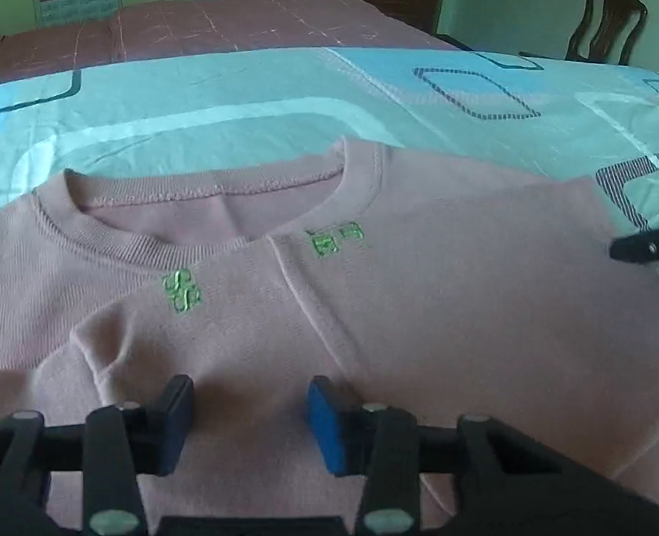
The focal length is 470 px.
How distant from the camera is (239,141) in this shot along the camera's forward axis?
29.2cm

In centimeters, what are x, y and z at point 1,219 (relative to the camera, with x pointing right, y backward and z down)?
(-17.2, -20.1, -2.7)

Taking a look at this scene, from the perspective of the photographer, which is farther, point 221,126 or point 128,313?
point 221,126

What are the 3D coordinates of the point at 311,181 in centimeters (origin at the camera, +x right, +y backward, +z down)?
(-1.0, -26.6, -5.0)

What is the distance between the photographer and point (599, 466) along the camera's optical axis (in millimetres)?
158

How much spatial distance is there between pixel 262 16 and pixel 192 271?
145.2 cm

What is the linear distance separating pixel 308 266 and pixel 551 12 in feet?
9.87

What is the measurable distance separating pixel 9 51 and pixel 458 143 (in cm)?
156.8

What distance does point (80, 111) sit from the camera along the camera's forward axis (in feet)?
0.99

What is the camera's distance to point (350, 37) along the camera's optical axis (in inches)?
48.24

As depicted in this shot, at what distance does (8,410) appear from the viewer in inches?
5.18

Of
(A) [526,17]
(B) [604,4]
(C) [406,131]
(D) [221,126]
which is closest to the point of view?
(D) [221,126]

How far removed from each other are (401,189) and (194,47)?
0.99 m

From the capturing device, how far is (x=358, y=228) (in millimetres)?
235

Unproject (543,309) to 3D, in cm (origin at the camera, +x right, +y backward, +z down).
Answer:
(10.9, -21.6, 2.0)

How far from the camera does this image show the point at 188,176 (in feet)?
0.83

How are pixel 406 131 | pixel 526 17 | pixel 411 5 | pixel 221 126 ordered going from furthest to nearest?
pixel 411 5 → pixel 526 17 → pixel 406 131 → pixel 221 126

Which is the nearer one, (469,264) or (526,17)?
(469,264)

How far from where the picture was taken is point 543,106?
0.45 metres

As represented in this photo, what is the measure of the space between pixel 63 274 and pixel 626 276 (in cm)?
31.2

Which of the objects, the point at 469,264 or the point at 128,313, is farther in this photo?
the point at 469,264

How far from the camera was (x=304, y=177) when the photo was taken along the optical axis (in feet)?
0.88

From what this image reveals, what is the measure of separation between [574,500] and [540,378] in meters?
0.13
